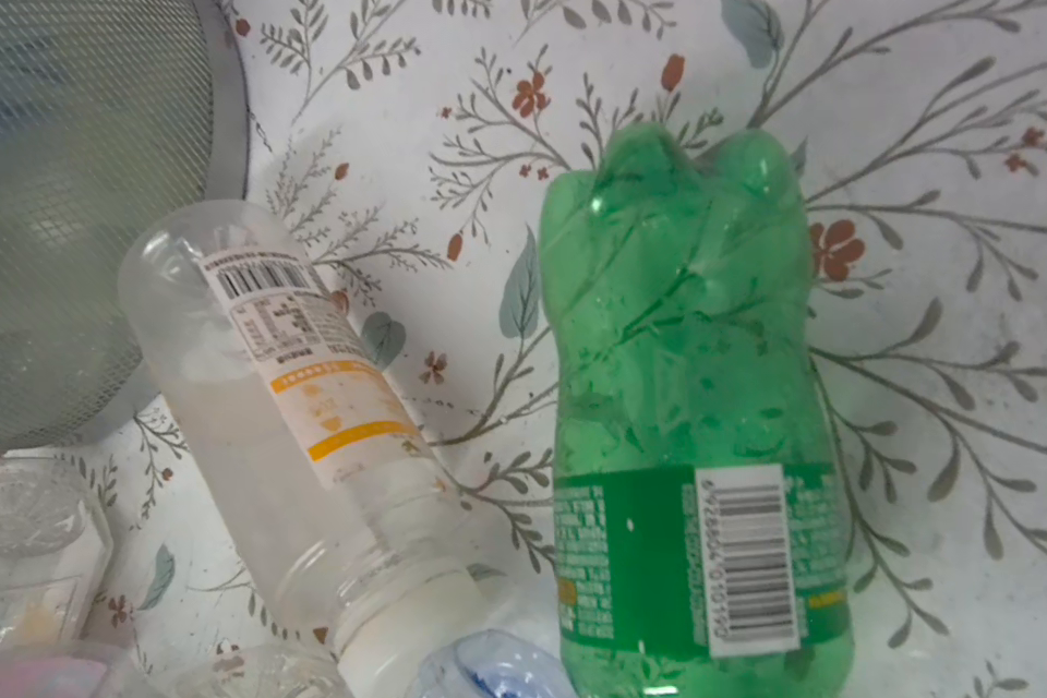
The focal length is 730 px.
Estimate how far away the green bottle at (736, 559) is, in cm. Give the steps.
Real size ≈ 5.8 cm
Endpoints: (558, 569), (848, 553)
Size in the image = sqrt((848 - 558)^2 + (569 - 553)^2) = 290 px
Depth = focal length * real size / size in the image = 730 * 5.8 / 290 = 14.6 cm
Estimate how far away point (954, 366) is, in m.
0.170
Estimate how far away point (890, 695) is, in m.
0.169
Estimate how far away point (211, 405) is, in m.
0.204
